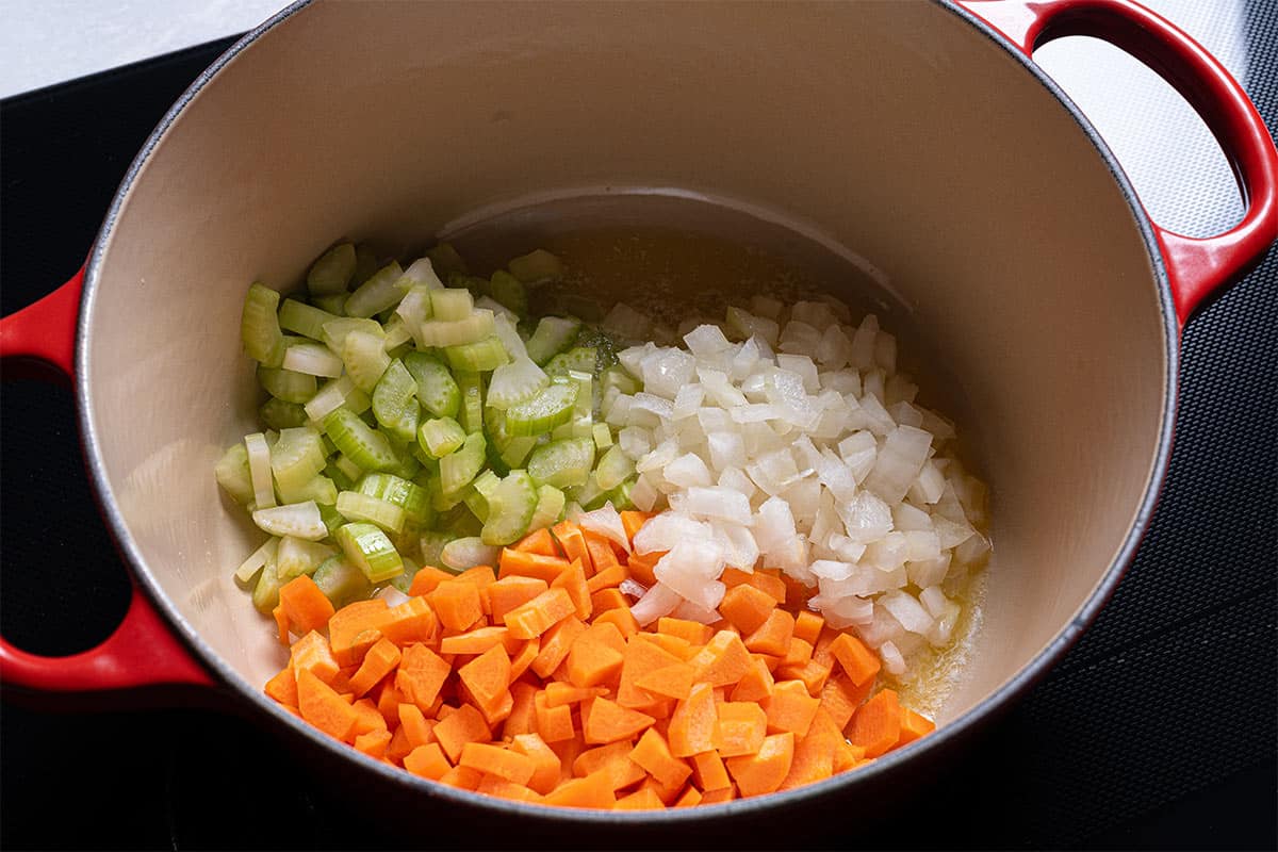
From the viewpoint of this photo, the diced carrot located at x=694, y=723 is 38.0 centimeters away.
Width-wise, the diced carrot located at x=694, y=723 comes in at 1.0 centimeters.
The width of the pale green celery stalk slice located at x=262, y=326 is 1.0 centimeters.
